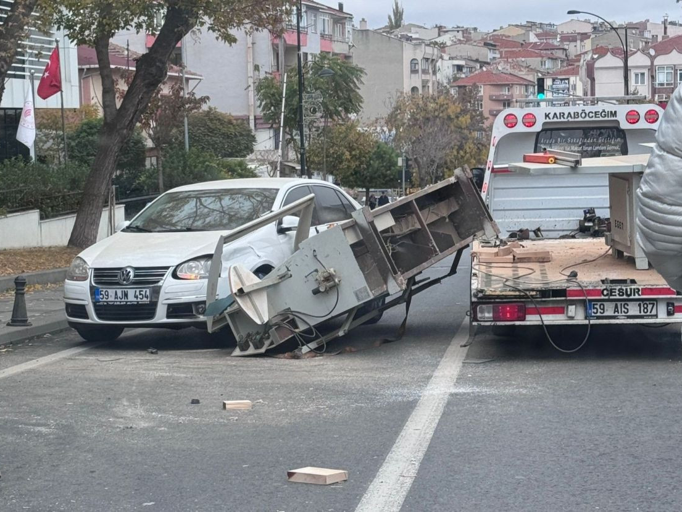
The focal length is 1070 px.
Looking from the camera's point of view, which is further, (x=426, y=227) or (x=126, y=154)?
(x=126, y=154)

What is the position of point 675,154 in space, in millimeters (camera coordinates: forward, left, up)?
(3347, -1047, 319)

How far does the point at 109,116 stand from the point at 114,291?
39.8 feet

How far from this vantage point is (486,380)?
842 centimetres

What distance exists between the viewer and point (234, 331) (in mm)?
9831

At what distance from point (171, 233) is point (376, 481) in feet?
19.7

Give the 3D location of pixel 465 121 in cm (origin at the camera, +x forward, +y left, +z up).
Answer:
(7242, -843, 909)

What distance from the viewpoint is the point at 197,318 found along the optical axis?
33.3ft

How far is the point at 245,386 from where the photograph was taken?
27.7ft

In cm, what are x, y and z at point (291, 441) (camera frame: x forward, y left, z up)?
(656, 30, -113)

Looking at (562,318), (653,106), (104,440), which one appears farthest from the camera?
(653,106)

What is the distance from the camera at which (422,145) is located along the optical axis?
72.4 meters

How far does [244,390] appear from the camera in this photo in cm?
827

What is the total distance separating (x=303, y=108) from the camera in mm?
40454

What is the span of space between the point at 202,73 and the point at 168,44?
4991 cm

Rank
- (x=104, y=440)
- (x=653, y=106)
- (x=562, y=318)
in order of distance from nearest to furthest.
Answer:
(x=104, y=440) → (x=562, y=318) → (x=653, y=106)

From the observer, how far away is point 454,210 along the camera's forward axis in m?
10.0

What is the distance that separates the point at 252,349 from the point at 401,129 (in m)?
63.5

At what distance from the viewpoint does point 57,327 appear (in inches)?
484

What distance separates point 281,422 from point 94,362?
3327 mm

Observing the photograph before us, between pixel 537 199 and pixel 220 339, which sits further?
pixel 537 199

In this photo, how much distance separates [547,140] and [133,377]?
6.63 meters

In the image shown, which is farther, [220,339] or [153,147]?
[153,147]
